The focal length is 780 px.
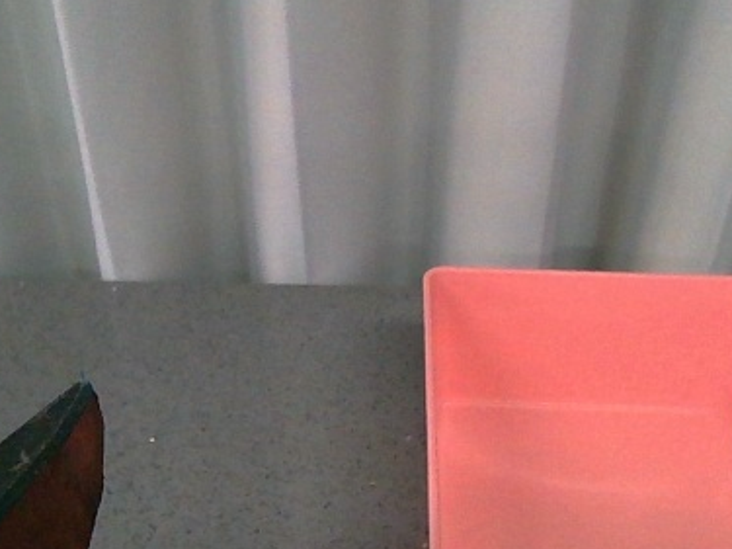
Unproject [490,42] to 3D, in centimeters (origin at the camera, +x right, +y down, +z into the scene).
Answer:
(9.0, -16.8, 55.3)

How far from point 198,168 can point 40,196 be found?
148mm

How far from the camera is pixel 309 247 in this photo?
0.642 m

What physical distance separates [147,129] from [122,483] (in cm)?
27.8

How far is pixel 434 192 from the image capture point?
650 millimetres

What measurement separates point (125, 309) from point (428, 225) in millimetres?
262

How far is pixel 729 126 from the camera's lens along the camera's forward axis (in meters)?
0.566

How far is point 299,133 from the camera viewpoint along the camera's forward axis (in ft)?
1.910

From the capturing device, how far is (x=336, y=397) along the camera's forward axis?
1.771 ft

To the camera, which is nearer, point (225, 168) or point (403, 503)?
point (403, 503)

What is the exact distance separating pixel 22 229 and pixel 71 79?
7.19 inches

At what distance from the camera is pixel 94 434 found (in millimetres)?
97

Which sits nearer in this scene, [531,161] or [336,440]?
[336,440]

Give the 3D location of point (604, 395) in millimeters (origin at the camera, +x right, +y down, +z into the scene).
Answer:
(158, 80, 526)

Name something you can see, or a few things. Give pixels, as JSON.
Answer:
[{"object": "pink bin", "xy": [619, 280]}]

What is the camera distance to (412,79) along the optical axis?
0.603 meters

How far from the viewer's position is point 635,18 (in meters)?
0.570

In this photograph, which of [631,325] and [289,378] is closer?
[631,325]
